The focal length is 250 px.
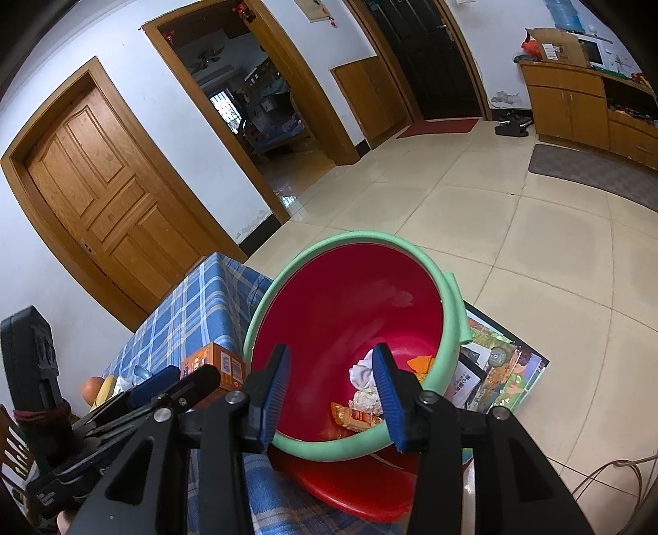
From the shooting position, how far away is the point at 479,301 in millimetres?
715

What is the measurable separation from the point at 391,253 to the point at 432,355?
21.7 centimetres

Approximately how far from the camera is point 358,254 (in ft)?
1.006

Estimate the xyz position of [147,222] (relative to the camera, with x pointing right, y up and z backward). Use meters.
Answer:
(-1.287, 0.453, -1.402)

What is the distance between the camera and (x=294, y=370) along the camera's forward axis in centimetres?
34.9

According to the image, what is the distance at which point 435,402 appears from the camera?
7.3 cm

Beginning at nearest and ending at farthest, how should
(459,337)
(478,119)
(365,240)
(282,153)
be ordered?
(459,337), (365,240), (478,119), (282,153)

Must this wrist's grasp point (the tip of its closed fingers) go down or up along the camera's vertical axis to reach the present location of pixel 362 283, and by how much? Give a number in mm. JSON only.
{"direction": "up", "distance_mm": 40}

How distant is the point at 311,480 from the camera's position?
178 mm

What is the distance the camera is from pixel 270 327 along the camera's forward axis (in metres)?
0.325

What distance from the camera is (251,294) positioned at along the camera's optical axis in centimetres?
49.9

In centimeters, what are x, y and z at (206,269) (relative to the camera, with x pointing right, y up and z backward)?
(-23.1, 3.2, -43.4)

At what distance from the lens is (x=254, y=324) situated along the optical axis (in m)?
0.309

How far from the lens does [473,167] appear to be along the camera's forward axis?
121.8 centimetres

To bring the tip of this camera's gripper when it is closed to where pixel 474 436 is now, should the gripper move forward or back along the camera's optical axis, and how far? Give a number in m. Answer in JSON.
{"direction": "back", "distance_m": 0.067}

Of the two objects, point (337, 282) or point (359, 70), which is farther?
point (359, 70)

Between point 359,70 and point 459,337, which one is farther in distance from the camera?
point 359,70

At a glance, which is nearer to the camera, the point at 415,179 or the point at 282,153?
the point at 415,179

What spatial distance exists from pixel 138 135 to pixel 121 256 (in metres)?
0.855

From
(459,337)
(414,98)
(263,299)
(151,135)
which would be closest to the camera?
(459,337)

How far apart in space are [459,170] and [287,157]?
3264 mm

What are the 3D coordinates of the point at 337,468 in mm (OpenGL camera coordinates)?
(7, -187, -211)

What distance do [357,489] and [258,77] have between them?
4.631 meters

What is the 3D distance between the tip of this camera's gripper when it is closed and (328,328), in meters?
0.262

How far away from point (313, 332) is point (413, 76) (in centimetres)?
281.6

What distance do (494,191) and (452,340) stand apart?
1219 millimetres

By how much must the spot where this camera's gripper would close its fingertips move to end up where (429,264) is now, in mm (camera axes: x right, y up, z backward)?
(91, 56, -92)
